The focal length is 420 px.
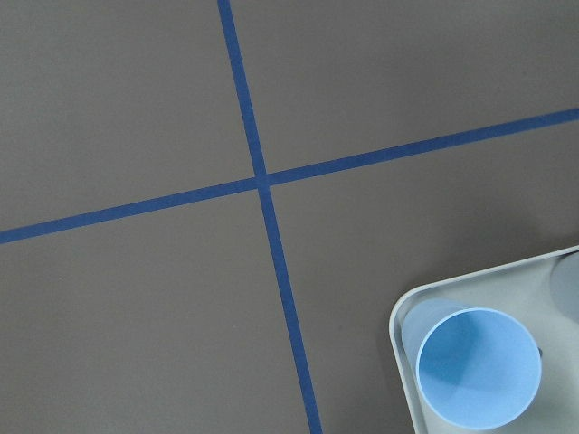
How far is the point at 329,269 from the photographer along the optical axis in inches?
13.47

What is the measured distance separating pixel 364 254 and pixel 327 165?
7.8 cm

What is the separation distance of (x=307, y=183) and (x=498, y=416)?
0.703 feet

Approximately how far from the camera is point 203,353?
34.4cm

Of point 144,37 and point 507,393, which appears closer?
point 507,393

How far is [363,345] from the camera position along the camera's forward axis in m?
0.342

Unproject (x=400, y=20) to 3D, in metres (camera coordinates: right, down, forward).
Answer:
(0.089, -0.161, 0.339)

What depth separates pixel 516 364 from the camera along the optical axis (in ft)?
0.988

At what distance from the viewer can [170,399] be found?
34.5cm

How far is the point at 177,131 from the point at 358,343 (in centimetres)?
22.6

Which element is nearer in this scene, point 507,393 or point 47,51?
point 507,393

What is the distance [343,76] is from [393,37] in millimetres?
51

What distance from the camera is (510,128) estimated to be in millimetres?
339

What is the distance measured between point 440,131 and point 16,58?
0.351m

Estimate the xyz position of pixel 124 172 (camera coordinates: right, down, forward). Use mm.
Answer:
(-135, -38, 343)

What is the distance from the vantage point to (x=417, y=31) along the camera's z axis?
33.9 centimetres

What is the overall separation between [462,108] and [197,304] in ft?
0.877

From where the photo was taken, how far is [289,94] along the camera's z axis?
1.118ft

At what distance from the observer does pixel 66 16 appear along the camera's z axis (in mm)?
342

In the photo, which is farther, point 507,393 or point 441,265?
point 441,265

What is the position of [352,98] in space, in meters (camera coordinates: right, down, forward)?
(0.050, -0.098, 0.340)
